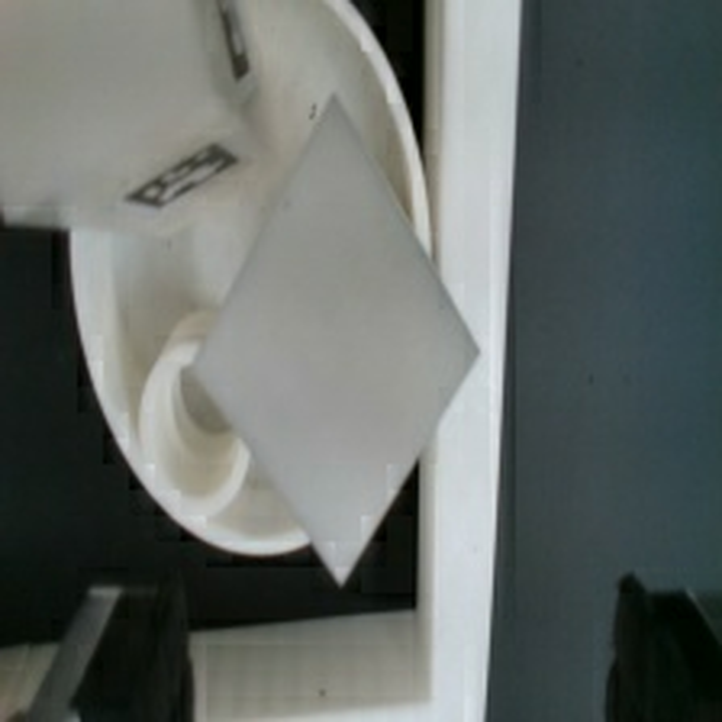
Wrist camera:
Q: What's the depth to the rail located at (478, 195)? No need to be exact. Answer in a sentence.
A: In this image, the depth of the rail located at (478, 195) is roughly 144 mm.
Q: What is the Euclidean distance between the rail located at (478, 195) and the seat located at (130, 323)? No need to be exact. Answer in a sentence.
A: The direct distance between the rail located at (478, 195) and the seat located at (130, 323) works out to 111 mm.
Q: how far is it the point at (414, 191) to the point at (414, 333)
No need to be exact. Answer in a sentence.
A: As the crow flies, the point at (414, 191) to the point at (414, 333) is 63 mm.
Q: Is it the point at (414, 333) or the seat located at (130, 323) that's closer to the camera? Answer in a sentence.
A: Between the point at (414, 333) and the seat located at (130, 323), the one closer to the camera is the point at (414, 333).
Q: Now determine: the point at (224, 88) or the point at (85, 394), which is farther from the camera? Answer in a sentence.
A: Between the point at (224, 88) and the point at (85, 394), the more distant from the lens is the point at (85, 394).
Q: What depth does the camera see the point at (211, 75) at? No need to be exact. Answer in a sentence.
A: The point at (211, 75) is at a depth of 80 mm.
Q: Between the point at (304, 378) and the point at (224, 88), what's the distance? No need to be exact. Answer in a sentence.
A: As the crow flies, the point at (304, 378) to the point at (224, 88) is 31 mm.
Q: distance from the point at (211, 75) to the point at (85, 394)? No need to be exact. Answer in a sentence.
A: The segment joining the point at (211, 75) and the point at (85, 394) has a length of 128 mm.
